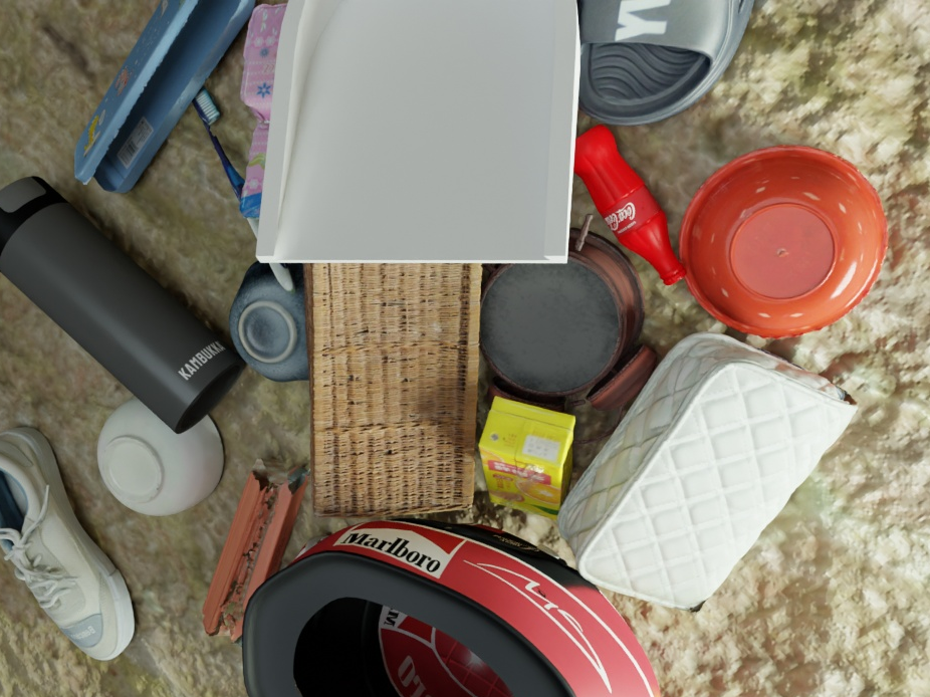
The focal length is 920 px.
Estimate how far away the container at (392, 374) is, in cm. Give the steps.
Edge pixels: (393, 263), (392, 516)
True span ≈ 18.3 cm
Span in the image = √((393 − 392)² + (516 − 263)²) = 253 px
Distance = focal length × true span ÷ span in the image = 920 × 18.3 ÷ 253 = 66.5 cm
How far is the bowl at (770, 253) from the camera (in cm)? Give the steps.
Edge pixels: (678, 242), (887, 242)
True span ≈ 13.7 cm
Span in the image = 887 − 678 = 209 px
Distance = focal length × true span ÷ span in the image = 920 × 13.7 ÷ 209 = 60.3 cm
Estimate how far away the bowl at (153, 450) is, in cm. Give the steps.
Edge pixels: (97, 457), (225, 457)
True span ≈ 11.2 cm
Span in the image = 225 − 97 = 128 px
Distance = focal length × true span ÷ span in the image = 920 × 11.2 ÷ 128 = 80.5 cm
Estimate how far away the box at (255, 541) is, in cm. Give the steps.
Edge pixels: (294, 467), (235, 641)
True span ≈ 16.1 cm
Span in the image = √((294 − 235)² + (641 − 467)²) = 184 px
Distance = focal length × true span ÷ span in the image = 920 × 16.1 ÷ 184 = 80.5 cm
